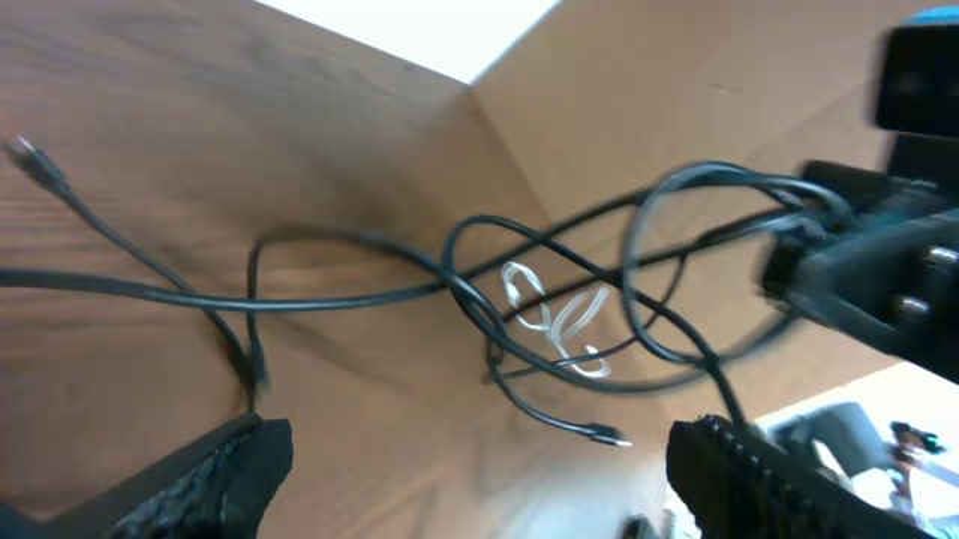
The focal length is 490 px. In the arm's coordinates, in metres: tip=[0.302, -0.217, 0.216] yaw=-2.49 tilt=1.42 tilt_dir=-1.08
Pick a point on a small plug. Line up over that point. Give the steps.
Small plug: at (27, 157)
Going straight down, the gripper lands: below the picture
Gap right in the picture ≈ -0.150 m
Gap up in the picture ≈ 0.202 m
Picture right, in the arm's axes = (cos(yaw), sin(yaw)) = (cos(-2.49), sin(-2.49)) = (-0.795, -0.606)
Picture up, in the arm's axes = (-sin(yaw), cos(yaw)) = (0.606, -0.795)
Move = gap right · picture right + gap up · picture up = -0.150 · (-0.795, -0.606) + 0.202 · (0.606, -0.795) = (0.242, -0.070) m
Goal = tip + move = (0.302, -0.217) + (0.242, -0.070) = (0.544, -0.287) m
Length of the move = √(0.242² + (-0.070)²) = 0.252 m
Lined up before the move (within 0.02 m)? 0.252 ≥ 0.02, so no
